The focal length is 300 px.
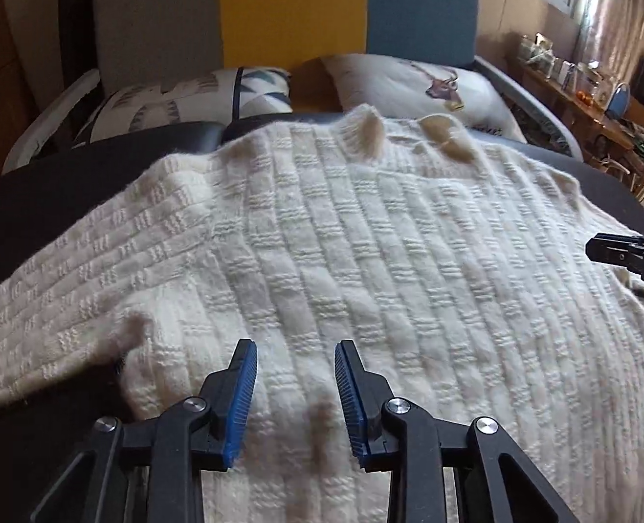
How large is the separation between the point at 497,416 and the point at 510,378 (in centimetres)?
2.5

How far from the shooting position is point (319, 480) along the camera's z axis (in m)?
0.10

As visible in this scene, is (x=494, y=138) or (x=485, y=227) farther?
(x=494, y=138)

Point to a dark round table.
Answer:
[25, 198]

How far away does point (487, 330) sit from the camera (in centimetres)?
15.7

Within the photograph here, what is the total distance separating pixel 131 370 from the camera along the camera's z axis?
117mm

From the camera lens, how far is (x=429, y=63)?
69.9 centimetres

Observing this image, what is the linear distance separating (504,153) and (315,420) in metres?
0.33

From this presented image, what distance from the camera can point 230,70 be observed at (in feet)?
1.90

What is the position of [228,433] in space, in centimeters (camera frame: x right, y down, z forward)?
(-2.4, 4.6, 6.8)

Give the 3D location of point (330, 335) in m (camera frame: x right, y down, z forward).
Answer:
(0.005, 0.036, 0.145)

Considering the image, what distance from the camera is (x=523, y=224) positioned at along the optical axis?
0.22m

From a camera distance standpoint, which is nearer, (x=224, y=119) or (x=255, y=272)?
(x=255, y=272)

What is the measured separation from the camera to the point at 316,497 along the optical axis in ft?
0.32

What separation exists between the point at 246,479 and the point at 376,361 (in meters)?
0.08

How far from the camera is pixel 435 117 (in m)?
0.29

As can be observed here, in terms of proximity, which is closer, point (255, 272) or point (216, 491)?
point (216, 491)

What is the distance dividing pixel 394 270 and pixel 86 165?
337 mm
